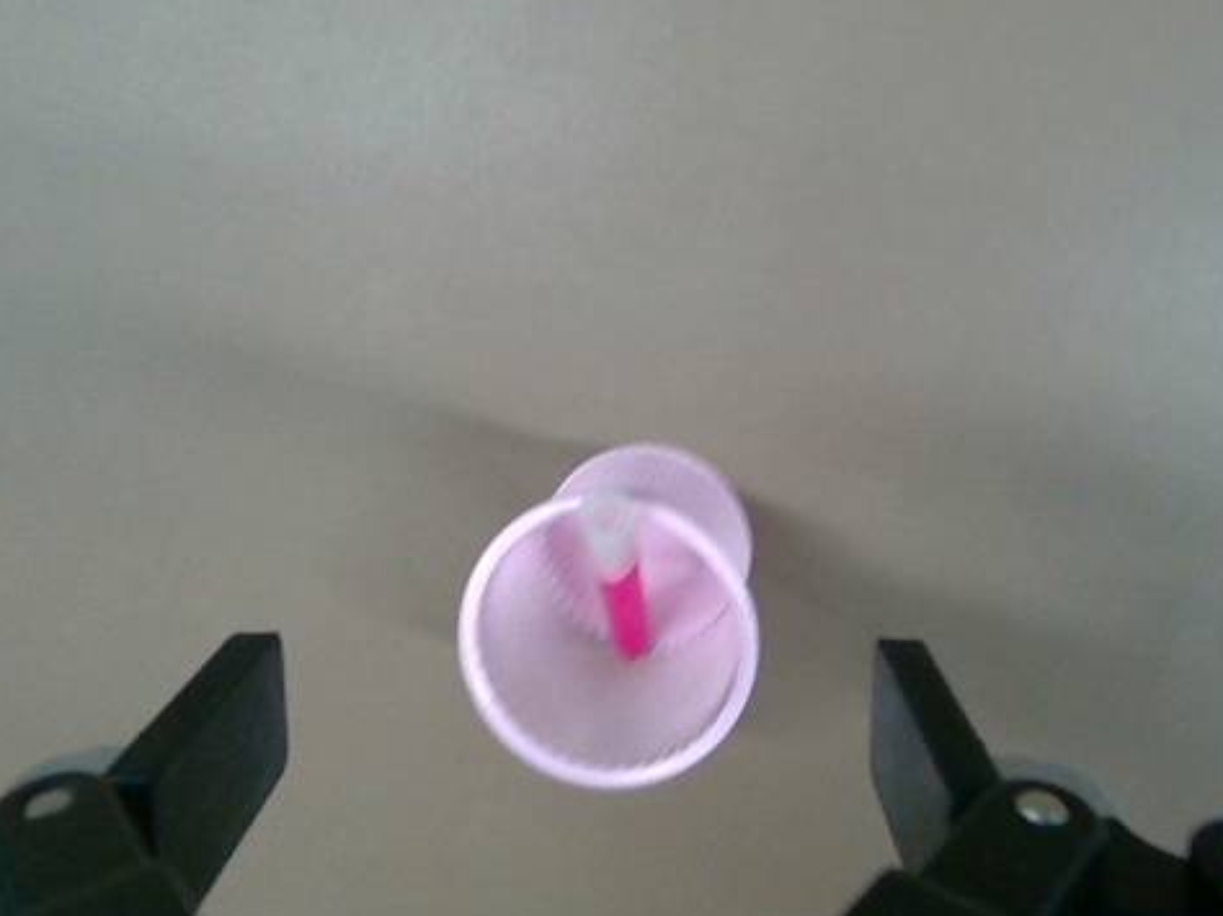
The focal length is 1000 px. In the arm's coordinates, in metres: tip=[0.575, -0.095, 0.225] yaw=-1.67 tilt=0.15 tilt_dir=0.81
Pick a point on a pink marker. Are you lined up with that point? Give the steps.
Pink marker: at (610, 517)
Spot straight below the gripper: (678, 498)
Offset right in the image ~ -0.015 m
Offset up in the image ~ 0.006 m
Image right, in the arm's axes = (cos(yaw), sin(yaw)) = (cos(-1.67), sin(-1.67)) = (-0.099, -0.995)
Image up, in the arm's axes = (-sin(yaw), cos(yaw)) = (0.995, -0.099)
Move = offset right * image right + offset up * image up = -0.015 * (-0.099, -0.995) + 0.006 * (0.995, -0.099) = (0.007, 0.014) m
Goal = tip + move = (0.575, -0.095) + (0.007, 0.014) = (0.582, -0.081) m
Distance to move = sqrt(0.007**2 + 0.014**2) = 0.016 m
Lined up (within 0.02 m)? 0.016 < 0.02, so yes
